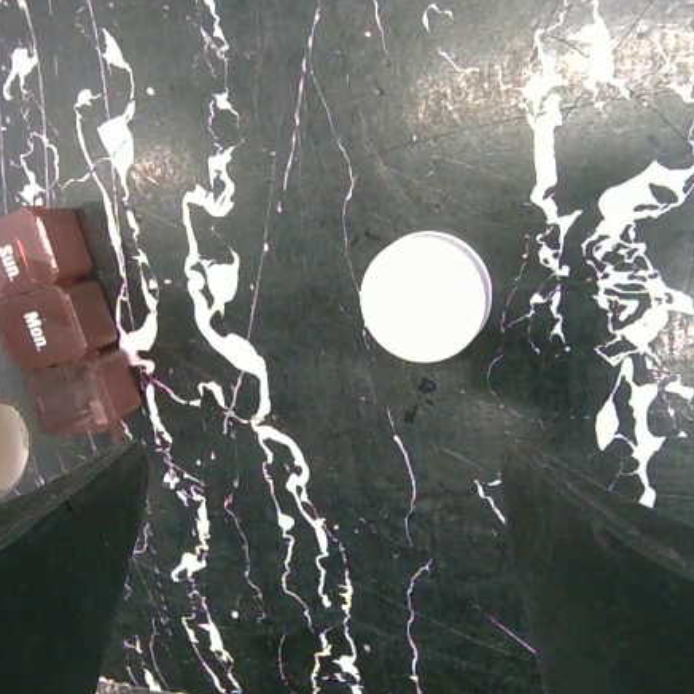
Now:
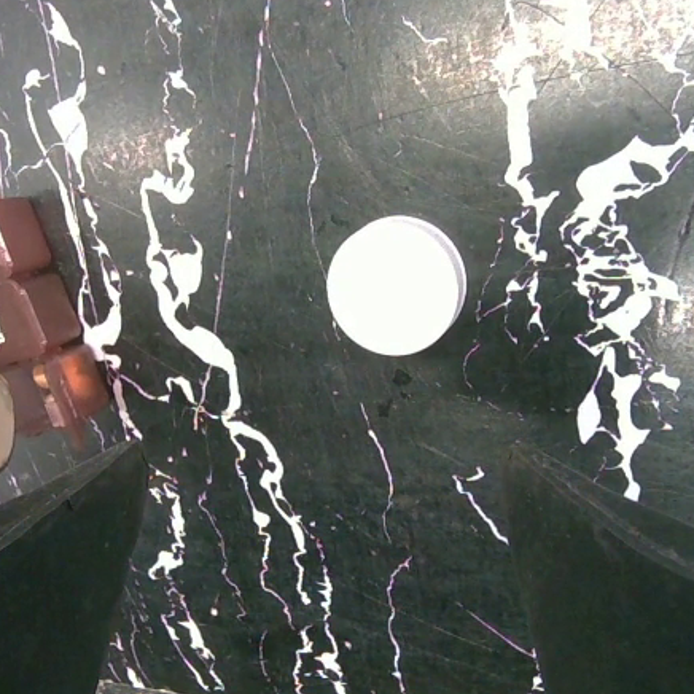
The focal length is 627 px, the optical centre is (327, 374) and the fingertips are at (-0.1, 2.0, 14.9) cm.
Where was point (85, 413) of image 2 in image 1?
[119, 414]
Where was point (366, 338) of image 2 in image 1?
[394, 346]
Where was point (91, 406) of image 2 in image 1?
[124, 409]
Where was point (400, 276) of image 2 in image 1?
[430, 287]
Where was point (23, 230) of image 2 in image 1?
[66, 239]
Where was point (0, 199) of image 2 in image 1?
[46, 210]
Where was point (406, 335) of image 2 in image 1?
[433, 342]
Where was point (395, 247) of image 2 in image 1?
[425, 260]
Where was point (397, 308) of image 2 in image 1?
[425, 317]
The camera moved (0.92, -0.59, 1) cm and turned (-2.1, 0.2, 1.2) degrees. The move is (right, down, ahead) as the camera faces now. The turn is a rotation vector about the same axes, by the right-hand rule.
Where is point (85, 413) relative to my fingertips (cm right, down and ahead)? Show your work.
Same point in image 1: (119, 414)
Lens distortion: small
Corrected for the turn = (119, 414) rotated by (2.1, -0.2, -1.2) degrees = (118, 395)
Parallax in x = 118 - 85 = 33 px
Pixels from centre = 118 - 327 = -209 px
Depth = (focal length · move right - pixels from centre · move ahead) / parallax = (627 · 0.92 - (-209) · 1) / 33 = (576.84 - (-209)) / 33 = 785.84 / 33 = 23.8 cm
Right of the camera = (x - centre x) · depth / focal length = (85 - 327) · 23.8 / 627 = -9.2 cm
Down from the camera = (y - centre y) · depth / focal length = (413 - 374) · 23.8 / 627 = 1.5 cm
Offset = (right, down, depth) - fingertips = (-9.2, 1.5, 23.8) - (-0.1, 2.0, 14.9) = (-9.1, -0.5, 8.9) cm
Between the fingers? no
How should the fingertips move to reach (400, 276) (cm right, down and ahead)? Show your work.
Same point in image 1: (430, 287)
Lens distortion: small
Corrected for the turn = (430, 287) rotated by (2.1, -0.2, -1.2) degrees = (426, 261)
Parallax in x = 426 - 400 = 26 px
Pixels from centre = 426 - 327 = 99 px
Depth = (focal length · move right - pixels from centre · move ahead) / parallax = (627 · 0.92 - 99 · 1) / 26 = (576.84 - 99) / 26 = 477.84 / 26 = 18.4 cm
Right of the camera = (x - centre x) · depth / focal length = (400 - 327) · 18.4 / 627 = 2.1 cm
Down from the camera = (y - centre y) · depth / focal length = (276 - 374) · 18.4 / 627 = -2.9 cm
Offset = (right, down, depth) - fingertips = (2.1, -2.9, 18.4) - (-0.1, 2.0, 14.9) = (2.2, -4.9, 3.5) cm
Between the fingers? no
